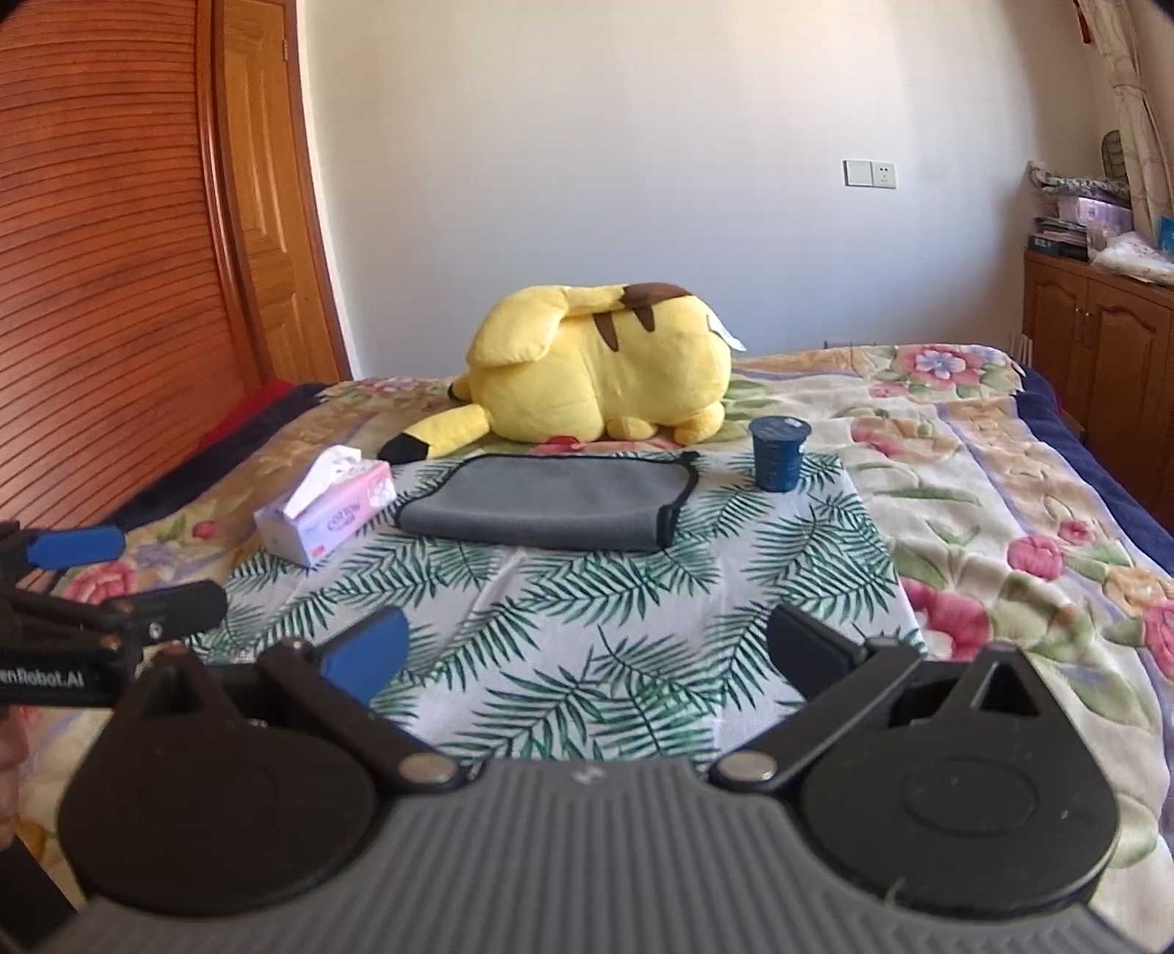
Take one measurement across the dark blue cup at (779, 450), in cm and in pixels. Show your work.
Actual span ≈ 8.3 cm
Opposite edges: (779, 416), (779, 492)
Apparent span = 492 - 416 = 76 px
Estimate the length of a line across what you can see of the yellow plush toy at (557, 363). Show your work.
Actual span ≈ 22.0 cm
Opposite edges: (552, 286), (562, 435)
Apparent span = √((562 - 552)² + (435 - 286)²) = 149 px
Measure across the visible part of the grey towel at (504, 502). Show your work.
Actual span ≈ 30.0 cm
Opposite edges: (405, 503), (684, 502)
Apparent span = √((684 - 405)² + (503 - 502)²) = 279 px
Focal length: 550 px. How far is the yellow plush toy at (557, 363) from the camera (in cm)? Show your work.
Depth = focal length × actual span / apparent span = 550 × 22.0 / 149 = 81.2 cm
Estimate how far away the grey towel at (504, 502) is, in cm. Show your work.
Depth = focal length × actual span / apparent span = 550 × 30.0 / 279 = 59.1 cm
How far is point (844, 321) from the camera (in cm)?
158.6
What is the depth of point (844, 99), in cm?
123.6
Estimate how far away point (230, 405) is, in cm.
90.6
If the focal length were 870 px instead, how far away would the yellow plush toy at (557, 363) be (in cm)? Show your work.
Depth = focal length × actual span / apparent span = 870 × 22.0 / 149 = 128.5 cm
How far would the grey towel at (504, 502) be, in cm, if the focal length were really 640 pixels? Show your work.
Depth = focal length × actual span / apparent span = 640 × 30.0 / 279 = 68.8 cm
